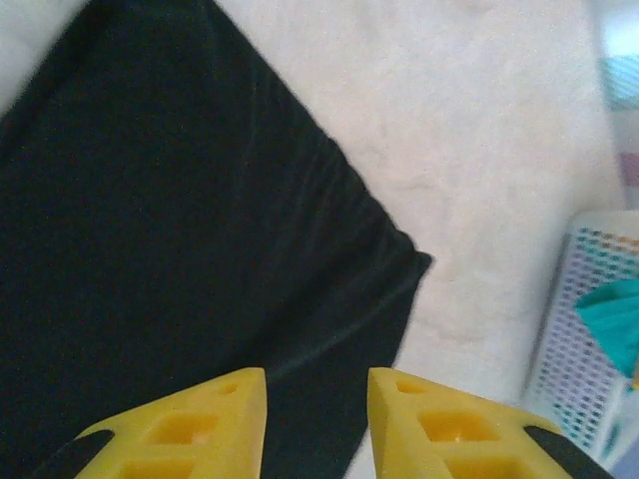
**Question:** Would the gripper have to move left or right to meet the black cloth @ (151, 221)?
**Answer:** From what I can see, left.

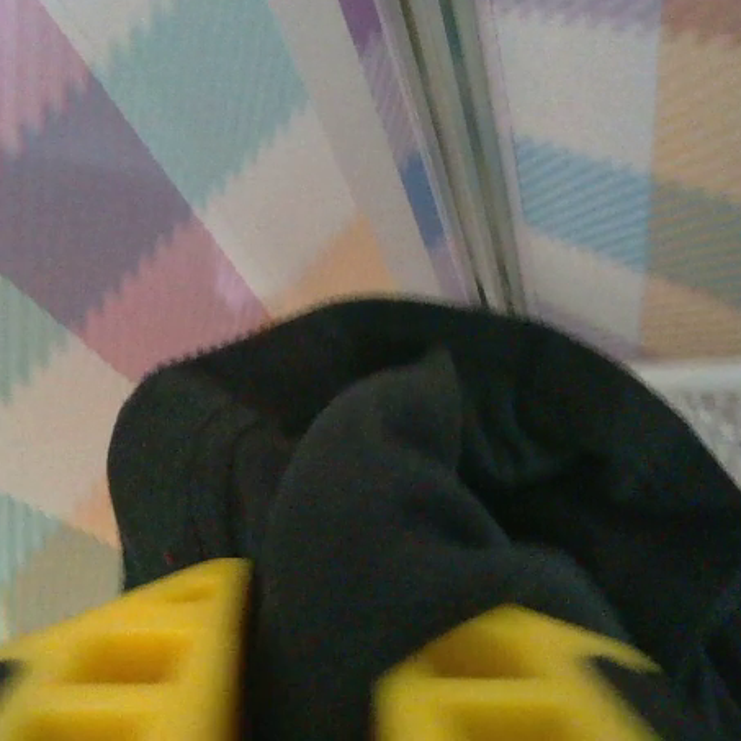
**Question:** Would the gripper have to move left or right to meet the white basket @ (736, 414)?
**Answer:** From what I can see, right.

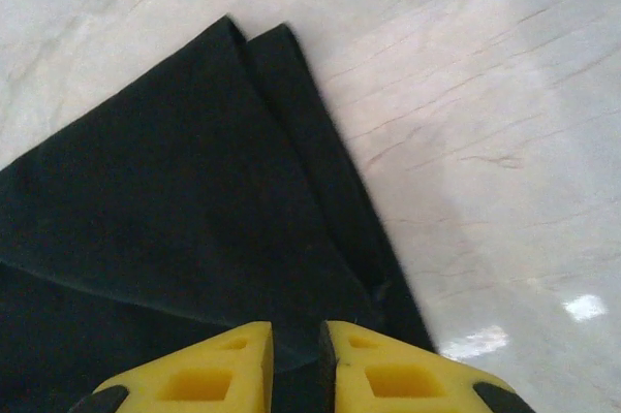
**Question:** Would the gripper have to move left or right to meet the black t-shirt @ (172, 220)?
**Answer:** From what I can see, left.

